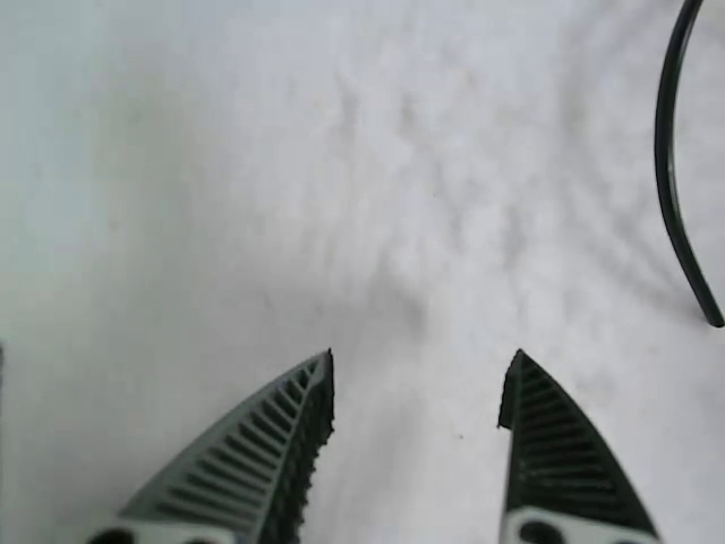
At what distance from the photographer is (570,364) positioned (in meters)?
0.155

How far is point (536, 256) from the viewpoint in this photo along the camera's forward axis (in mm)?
160

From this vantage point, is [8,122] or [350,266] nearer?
[350,266]

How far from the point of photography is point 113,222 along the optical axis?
0.620 ft

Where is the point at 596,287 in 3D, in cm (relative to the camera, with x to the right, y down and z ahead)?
(7.1, 0.5, 15.6)

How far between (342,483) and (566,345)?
8.2cm

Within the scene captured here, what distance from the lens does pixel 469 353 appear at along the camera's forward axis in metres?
0.161

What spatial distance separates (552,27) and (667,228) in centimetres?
7.5

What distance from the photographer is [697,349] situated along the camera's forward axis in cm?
15.0

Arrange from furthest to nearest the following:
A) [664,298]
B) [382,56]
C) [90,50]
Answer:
1. [90,50]
2. [382,56]
3. [664,298]

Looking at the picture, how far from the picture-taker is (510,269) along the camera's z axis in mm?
161

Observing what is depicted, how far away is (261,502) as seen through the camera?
8.3cm

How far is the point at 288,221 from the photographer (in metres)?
0.177

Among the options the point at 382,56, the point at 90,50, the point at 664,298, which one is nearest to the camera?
the point at 664,298

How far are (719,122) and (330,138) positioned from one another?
0.122 meters

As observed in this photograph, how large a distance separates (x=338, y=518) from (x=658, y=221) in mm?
135

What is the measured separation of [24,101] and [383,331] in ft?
0.554

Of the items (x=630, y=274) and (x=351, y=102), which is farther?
(x=351, y=102)

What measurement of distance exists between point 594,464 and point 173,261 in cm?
14.8

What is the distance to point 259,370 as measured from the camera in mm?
173

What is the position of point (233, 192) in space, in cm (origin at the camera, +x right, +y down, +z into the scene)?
(-4.6, -2.8, 18.2)

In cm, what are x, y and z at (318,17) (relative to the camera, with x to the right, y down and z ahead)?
(-1.6, -9.1, 18.3)

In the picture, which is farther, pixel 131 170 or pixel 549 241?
pixel 131 170
